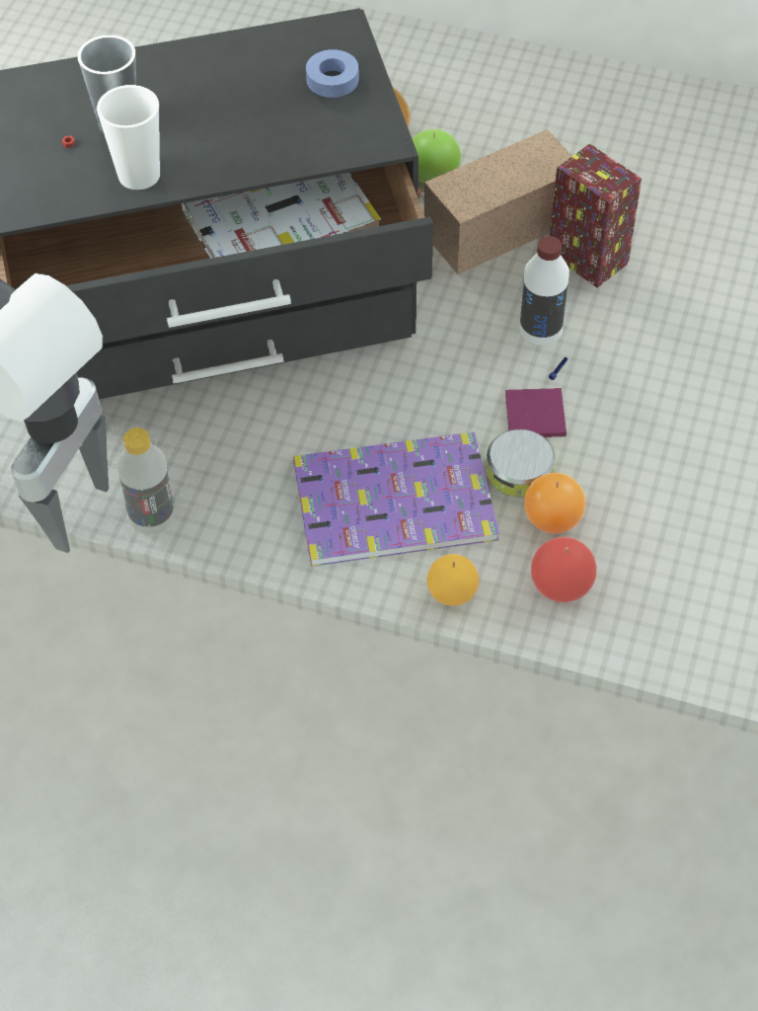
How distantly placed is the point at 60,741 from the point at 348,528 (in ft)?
2.542

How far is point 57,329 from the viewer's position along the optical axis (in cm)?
172.6

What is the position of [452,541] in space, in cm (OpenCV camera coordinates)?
(8.9, 4.3, 211.9)

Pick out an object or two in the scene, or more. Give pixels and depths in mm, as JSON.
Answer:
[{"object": "book", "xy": [394, 499], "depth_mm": 2149}, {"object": "can", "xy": [518, 460], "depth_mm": 2155}]

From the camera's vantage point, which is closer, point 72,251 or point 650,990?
point 72,251

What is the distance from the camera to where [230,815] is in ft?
8.508

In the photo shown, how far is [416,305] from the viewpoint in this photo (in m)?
2.348

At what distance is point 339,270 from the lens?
6.668ft

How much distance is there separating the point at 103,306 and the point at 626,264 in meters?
0.767

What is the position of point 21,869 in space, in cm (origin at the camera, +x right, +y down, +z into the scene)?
(-51.9, 52.7, 254.7)

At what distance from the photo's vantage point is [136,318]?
6.605 feet

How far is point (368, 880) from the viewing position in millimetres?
2533

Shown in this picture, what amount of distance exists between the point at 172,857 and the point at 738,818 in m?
0.832

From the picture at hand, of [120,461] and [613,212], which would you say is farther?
[613,212]

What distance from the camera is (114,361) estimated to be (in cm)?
220.0

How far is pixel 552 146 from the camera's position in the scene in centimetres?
237.8

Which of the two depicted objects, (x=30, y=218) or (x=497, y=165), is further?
(x=497, y=165)

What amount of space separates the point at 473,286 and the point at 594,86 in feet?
1.437
